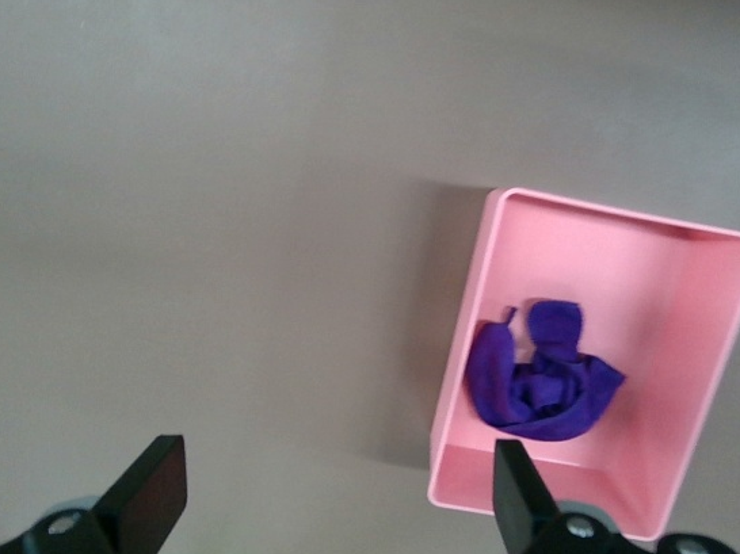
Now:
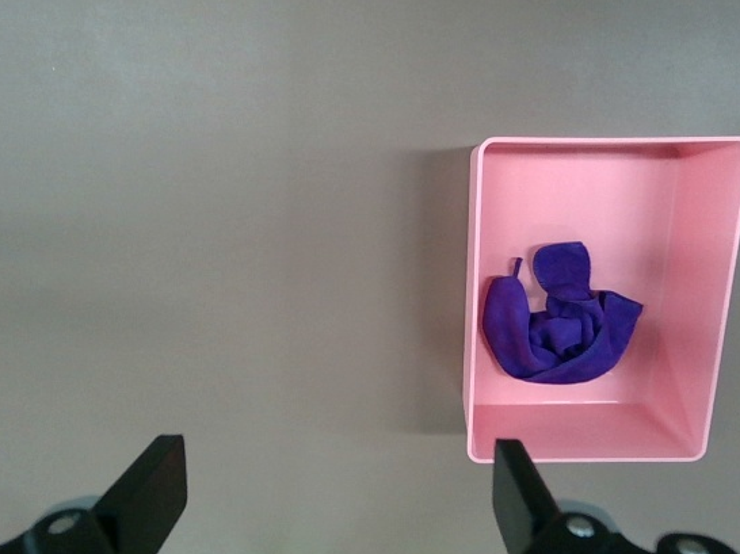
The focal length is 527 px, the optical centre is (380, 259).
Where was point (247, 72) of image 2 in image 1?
[280, 69]
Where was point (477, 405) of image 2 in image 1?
[447, 444]
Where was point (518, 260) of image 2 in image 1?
[513, 309]
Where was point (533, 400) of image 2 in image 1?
hidden
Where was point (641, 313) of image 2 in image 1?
[622, 384]
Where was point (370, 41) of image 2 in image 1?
[411, 64]
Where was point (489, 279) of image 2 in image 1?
[481, 323]
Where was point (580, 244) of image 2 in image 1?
[577, 306]
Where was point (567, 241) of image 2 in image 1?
[565, 300]
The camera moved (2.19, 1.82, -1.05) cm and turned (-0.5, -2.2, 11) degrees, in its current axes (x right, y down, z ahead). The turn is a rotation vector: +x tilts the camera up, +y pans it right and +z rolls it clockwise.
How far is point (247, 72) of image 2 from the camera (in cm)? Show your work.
Match in image 1: (280, 69)
Lens distortion: small
Without the rotation = (280, 69) rotated by (0.5, 2.2, -11) degrees = (266, 86)
Disparity in x = 266 - 247 = 19 px
Pixels from centre = 266 - 380 = -114 px
Depth = (focal length * move right - pixels from centre * move ahead) / disparity = (527 * 2.19 - (-114) * (-1.05)) / 19 = (1154.13 - 119.7) / 19 = 1034.43 / 19 = 54.4 cm
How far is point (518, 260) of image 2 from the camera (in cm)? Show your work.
Match in image 1: (513, 309)
Lens distortion: small
Without the rotation = (513, 309) rotated by (0.5, 2.2, -11) degrees = (541, 276)
Disparity in x = 541 - 518 = 23 px
Pixels from centre = 541 - 380 = 161 px
Depth = (focal length * move right - pixels from centre * move ahead) / disparity = (527 * 2.19 - 161 * (-1.05)) / 23 = (1154.13 - (-169.05)) / 23 = 1323.18 / 23 = 57.5 cm
